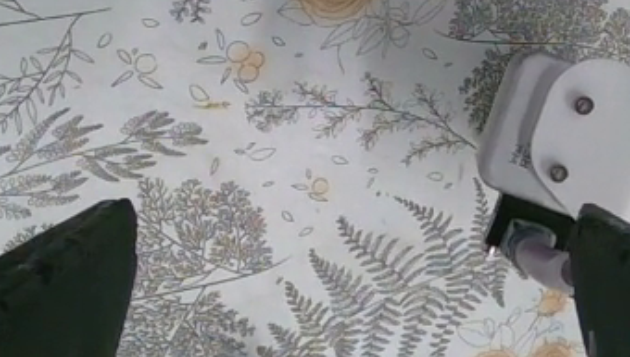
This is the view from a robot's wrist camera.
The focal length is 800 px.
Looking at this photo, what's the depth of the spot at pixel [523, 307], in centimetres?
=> Roughly 42.6 centimetres.
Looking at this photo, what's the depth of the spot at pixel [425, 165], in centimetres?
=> Roughly 37.2 centimetres.
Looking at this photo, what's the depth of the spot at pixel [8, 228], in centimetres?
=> Roughly 30.9 centimetres.
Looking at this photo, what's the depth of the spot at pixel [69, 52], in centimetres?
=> Roughly 29.6 centimetres.
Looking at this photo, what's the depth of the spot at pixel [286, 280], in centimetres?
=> Roughly 36.3 centimetres.
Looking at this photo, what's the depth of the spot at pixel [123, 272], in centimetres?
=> Roughly 14.6 centimetres.
